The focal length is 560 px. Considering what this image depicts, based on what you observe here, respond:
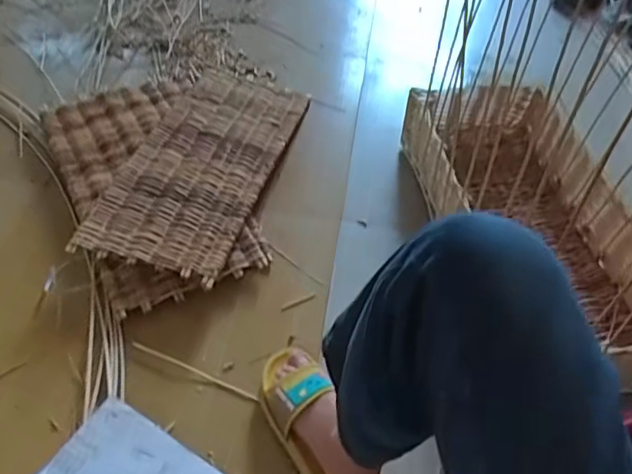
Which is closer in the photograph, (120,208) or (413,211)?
(120,208)

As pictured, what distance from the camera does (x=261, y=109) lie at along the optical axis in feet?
3.90

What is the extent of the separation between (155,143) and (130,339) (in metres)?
0.40

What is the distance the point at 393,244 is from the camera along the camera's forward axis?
103.3 centimetres

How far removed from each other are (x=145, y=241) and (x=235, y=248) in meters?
0.15

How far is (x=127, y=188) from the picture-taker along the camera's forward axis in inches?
39.55

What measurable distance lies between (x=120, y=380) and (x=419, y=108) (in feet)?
2.35

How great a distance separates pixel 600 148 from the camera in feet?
3.47

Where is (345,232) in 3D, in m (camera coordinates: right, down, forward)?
(0.056, -0.009, 1.068)

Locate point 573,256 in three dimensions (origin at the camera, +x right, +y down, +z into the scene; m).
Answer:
(0.469, 0.036, 1.027)

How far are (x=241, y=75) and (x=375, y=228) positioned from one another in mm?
501

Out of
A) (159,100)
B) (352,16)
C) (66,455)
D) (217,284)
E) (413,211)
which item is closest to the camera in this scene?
(66,455)

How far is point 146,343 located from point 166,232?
0.19m

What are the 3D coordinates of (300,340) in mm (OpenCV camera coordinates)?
(-25, 169, 915)

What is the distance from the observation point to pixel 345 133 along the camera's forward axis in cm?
125.2

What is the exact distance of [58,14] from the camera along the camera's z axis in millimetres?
1432

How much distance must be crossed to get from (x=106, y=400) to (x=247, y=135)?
56.9 centimetres

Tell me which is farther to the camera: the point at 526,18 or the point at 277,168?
the point at 526,18

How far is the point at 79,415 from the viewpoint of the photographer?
805mm

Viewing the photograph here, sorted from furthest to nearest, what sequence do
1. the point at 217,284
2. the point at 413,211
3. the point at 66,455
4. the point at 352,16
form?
1. the point at 352,16
2. the point at 413,211
3. the point at 217,284
4. the point at 66,455

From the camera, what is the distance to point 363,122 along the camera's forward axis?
4.075ft

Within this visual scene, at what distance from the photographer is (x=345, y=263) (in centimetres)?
103.0

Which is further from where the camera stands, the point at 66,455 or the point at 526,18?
the point at 526,18
